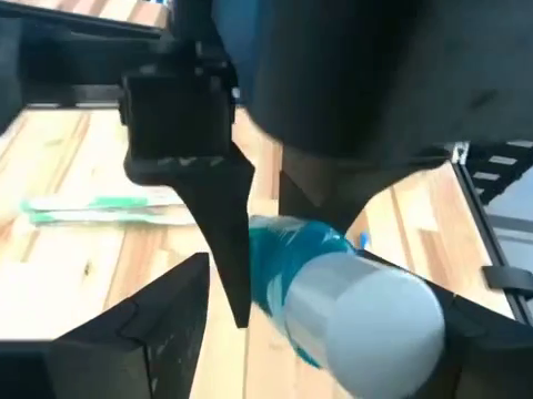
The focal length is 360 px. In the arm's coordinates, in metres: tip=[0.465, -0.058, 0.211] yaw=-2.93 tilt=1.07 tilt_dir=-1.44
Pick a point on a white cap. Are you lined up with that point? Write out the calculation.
White cap: at (363, 308)
Where the gripper would land, going straight down: (284, 265)
Offset right in the picture: about 0.003 m
Offset up in the picture: about -0.031 m
Picture right, in the arm's axes = (cos(yaw), sin(yaw)) = (cos(-2.93), sin(-2.93)) = (-0.978, -0.210)
Picture up, in the arm's axes = (-sin(yaw), cos(yaw)) = (0.210, -0.978)
Move = offset right * picture right + offset up * picture up = 0.003 * (-0.978, -0.210) + (-0.031) * (0.210, -0.978) = (-0.009, 0.030) m
New position = tip + move = (0.465, -0.058) + (-0.009, 0.030) = (0.456, -0.028) m
Distance to move = sqrt((-0.009)^2 + 0.030^2) = 0.031 m
Lined up (within 0.02 m)? 0.031 >= 0.02, so no
